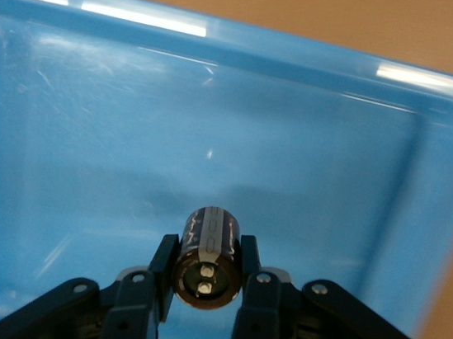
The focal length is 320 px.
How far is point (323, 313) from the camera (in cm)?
9.9
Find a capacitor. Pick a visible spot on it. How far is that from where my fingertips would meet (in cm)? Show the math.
Where the fingertips would meet: at (208, 265), depth ≈ 16.4 cm
Capacitor: at (206, 277), depth ≈ 13.3 cm
Forward = object depth − fingertip depth = 13.3 − 16.4 = -3.1 cm
Right of the fingertips ≈ 0.1 cm
Down from the fingertips ≈ -0.7 cm
Distance = √(forward² + right² + down²) = √((-3.1)² + 0.1² + (-0.7)²) = 3.2 cm
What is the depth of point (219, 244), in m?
0.136
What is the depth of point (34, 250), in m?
0.228
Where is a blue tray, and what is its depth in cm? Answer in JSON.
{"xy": [120, 114], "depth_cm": 20.3}
